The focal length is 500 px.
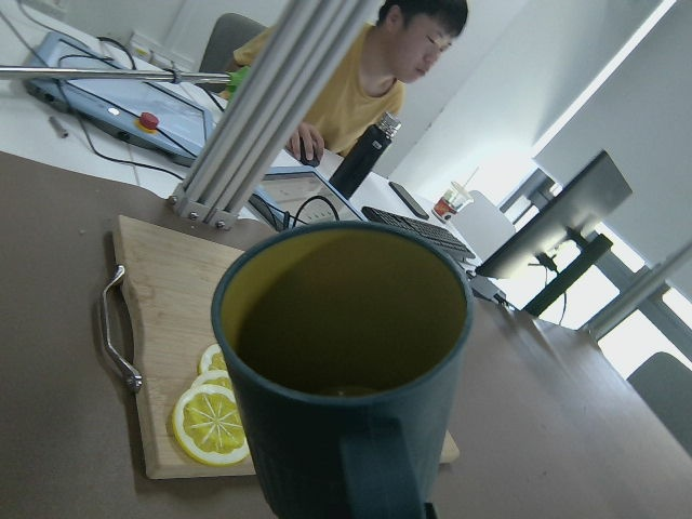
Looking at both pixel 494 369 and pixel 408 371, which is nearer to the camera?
pixel 408 371

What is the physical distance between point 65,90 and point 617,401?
1271mm

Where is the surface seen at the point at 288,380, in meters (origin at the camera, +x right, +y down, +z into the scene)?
(-0.022, 0.045, 0.192)

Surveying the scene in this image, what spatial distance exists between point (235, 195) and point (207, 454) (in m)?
0.298

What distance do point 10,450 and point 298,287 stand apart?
0.740ft

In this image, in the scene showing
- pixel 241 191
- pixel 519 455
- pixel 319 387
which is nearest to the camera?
pixel 319 387

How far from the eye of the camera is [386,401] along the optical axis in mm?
115

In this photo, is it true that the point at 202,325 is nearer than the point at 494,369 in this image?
Yes

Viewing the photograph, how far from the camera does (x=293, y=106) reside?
1.671 feet

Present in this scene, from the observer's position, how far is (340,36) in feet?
1.559

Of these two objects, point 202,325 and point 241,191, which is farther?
point 241,191

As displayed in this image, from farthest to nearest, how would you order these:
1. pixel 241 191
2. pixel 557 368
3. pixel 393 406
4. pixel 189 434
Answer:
pixel 557 368
pixel 241 191
pixel 189 434
pixel 393 406

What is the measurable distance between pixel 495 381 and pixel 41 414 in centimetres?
62.4

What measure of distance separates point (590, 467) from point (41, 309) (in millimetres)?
816

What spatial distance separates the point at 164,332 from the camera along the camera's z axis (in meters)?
0.405

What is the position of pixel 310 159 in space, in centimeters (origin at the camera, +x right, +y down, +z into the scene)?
(-7.3, -21.1, 102.8)

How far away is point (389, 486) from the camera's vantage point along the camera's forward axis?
0.356 feet

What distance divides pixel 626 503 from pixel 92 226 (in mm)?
883

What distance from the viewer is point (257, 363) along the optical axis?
0.177m

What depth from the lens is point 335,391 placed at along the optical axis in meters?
0.201

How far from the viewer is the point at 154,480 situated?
33.8cm

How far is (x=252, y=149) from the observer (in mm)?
527

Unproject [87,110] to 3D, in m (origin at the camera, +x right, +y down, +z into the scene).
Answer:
(-0.349, -0.204, 0.676)
